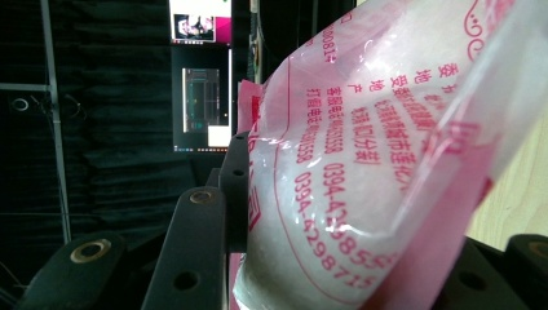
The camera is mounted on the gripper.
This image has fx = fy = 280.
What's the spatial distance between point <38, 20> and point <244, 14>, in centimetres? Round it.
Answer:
167 cm
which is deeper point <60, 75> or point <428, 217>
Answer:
Point <60, 75>
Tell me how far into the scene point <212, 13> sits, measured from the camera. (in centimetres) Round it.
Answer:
194 cm
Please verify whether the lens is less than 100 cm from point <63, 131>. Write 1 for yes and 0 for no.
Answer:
0
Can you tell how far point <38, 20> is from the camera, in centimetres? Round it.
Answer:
220 cm
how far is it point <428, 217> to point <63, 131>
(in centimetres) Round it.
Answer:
295 cm
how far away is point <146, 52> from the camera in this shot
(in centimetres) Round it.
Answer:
228 cm
